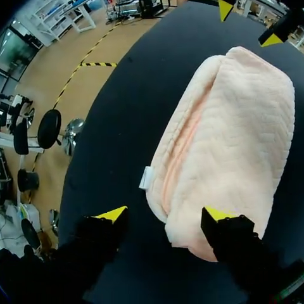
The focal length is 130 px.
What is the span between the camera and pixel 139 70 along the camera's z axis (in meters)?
0.212

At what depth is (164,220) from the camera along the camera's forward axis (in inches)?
6.39

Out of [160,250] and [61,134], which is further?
[61,134]

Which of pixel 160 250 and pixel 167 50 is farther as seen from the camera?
pixel 167 50

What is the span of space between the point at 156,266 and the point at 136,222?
92 mm

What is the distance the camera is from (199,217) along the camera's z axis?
13.8 centimetres

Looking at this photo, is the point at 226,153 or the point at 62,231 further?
the point at 62,231

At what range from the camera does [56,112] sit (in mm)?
730

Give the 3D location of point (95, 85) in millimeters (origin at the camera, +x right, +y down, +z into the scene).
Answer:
(-548, -628, 1085)

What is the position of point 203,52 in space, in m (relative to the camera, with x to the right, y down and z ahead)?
(0.094, -0.196, 0.196)

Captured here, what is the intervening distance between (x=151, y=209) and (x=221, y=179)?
0.098 metres

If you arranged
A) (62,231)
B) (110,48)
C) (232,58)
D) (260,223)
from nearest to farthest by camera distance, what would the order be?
(260,223)
(232,58)
(62,231)
(110,48)

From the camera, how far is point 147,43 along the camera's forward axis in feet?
0.727

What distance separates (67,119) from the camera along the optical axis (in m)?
1.091

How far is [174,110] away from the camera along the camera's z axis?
7.46 inches

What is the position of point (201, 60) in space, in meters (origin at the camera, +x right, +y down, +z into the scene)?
(0.088, -0.173, 0.194)

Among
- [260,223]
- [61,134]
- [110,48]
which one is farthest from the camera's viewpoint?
[110,48]

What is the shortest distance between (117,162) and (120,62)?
0.201 meters

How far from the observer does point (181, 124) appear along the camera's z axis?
0.178 metres

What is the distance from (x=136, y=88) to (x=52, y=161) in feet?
4.194

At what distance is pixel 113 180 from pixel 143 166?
5.2cm

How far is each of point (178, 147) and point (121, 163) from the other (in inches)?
3.35

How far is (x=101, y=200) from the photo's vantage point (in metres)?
0.192
